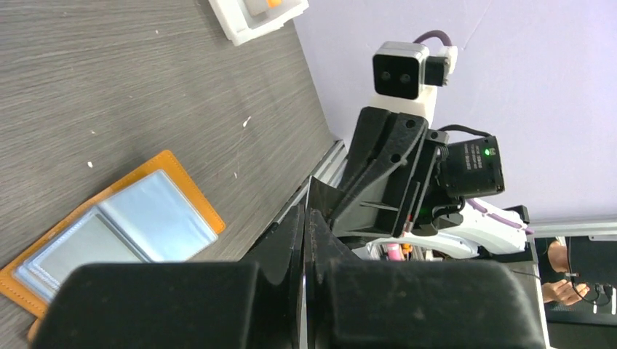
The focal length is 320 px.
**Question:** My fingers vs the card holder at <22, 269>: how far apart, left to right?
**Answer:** Left by 193 millimeters

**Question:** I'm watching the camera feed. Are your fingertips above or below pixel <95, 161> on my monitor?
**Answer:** Below

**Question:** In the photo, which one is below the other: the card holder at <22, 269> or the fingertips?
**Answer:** The card holder at <22, 269>

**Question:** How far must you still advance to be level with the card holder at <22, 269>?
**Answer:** 7 millimeters

